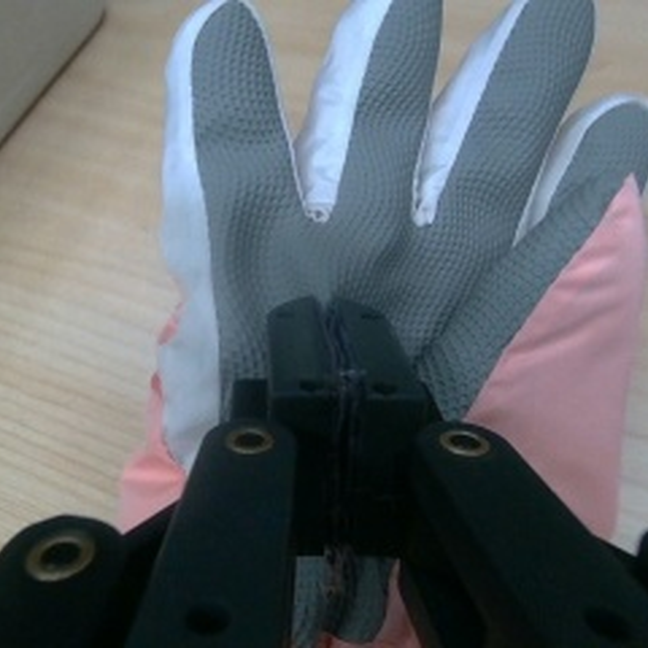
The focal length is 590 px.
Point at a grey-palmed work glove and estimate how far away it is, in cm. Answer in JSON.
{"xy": [444, 214], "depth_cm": 13.1}
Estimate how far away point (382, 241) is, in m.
0.12
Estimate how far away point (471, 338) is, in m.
0.12
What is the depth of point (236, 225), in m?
0.12
